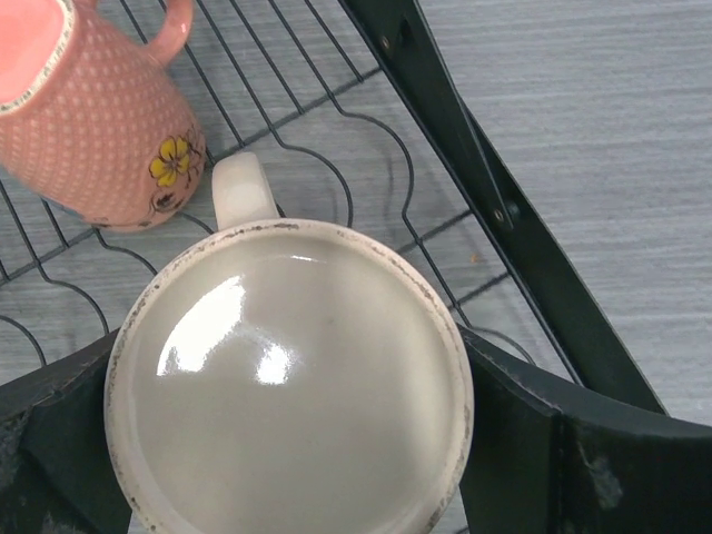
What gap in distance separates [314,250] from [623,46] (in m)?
0.281

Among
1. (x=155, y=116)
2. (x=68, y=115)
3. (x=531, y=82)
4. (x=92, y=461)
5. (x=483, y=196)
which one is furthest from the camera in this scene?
(x=531, y=82)

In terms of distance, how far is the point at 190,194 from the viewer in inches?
9.24

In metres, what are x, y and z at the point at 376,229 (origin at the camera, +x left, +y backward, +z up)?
(-0.011, -0.267, 0.020)

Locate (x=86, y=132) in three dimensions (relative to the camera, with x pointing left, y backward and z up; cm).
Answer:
(9.4, -15.9, 4.7)

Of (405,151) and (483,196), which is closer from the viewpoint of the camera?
(483,196)

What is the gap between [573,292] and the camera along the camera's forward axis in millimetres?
206

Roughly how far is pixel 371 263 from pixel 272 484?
1.91 inches

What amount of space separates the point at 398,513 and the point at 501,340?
0.180 m

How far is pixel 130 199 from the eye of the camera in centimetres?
20.0

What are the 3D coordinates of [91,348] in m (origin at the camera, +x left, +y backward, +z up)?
(0.062, -0.107, -0.019)

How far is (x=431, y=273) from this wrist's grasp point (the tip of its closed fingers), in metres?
0.131

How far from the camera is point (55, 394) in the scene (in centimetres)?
8.0

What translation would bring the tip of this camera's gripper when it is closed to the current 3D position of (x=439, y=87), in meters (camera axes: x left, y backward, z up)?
(-0.051, -0.048, 0.091)

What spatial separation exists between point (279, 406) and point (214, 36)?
25.5 centimetres

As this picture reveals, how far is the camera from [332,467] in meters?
0.095

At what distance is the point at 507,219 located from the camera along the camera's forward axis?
213 mm

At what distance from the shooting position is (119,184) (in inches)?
7.38

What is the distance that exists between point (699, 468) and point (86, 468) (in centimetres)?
9.9

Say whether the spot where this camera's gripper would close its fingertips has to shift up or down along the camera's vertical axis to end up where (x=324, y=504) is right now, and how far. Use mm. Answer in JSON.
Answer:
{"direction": "down", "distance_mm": 27}

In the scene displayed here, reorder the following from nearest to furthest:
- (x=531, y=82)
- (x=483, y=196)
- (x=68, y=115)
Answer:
(x=68, y=115) → (x=483, y=196) → (x=531, y=82)

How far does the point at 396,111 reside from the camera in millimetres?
278

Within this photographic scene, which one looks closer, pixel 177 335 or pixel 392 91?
pixel 177 335

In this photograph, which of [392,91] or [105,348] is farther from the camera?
[392,91]

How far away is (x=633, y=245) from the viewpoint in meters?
0.274

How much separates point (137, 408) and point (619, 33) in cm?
32.3

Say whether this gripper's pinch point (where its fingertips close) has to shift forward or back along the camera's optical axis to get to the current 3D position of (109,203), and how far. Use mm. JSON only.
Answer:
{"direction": "forward", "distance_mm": 47}
